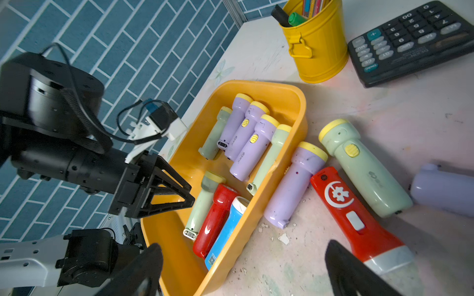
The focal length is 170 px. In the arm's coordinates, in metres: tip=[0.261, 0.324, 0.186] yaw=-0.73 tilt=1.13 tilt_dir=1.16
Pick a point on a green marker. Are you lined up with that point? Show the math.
Green marker: at (294, 19)
Going straight down, the gripper lands at: (314, 260)
Gap right in the image ≈ 0.067 m, ignoring height (the point only appears left of the landing spot because of the viewpoint)
Gap up in the image ≈ 0.276 m
Image right, in the arm's axes = (cos(yaw), sin(yaw)) = (cos(-0.73), sin(-0.73)) = (0.745, -0.667)
Image up, in the arm's axes = (-sin(yaw), cos(yaw)) = (0.667, 0.745)
Move = gap right × image right + gap up × image up = 0.067 × (0.745, -0.667) + 0.276 × (0.667, 0.745) = (0.234, 0.161) m
New position = tip + move = (0.261, 0.324) + (0.234, 0.161) = (0.495, 0.485) m
Length of the move = √(0.234² + 0.161²) = 0.284 m
Lined up (within 0.02 m)? 0.284 ≥ 0.02, so no
